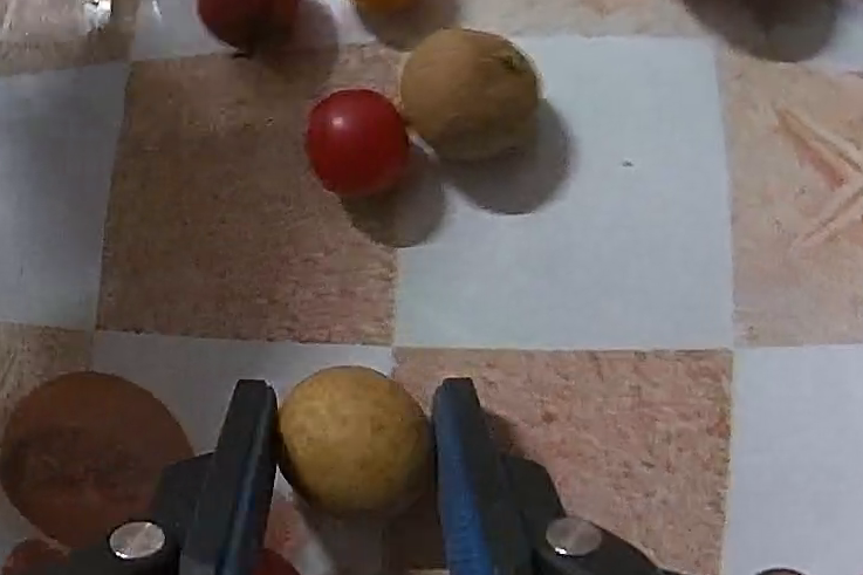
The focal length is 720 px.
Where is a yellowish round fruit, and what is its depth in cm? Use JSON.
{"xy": [355, 440], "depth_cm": 10.5}
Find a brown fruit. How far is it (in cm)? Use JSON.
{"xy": [468, 94], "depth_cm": 12.2}
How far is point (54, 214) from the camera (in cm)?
15.8
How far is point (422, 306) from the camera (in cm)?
13.5
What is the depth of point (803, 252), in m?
0.120
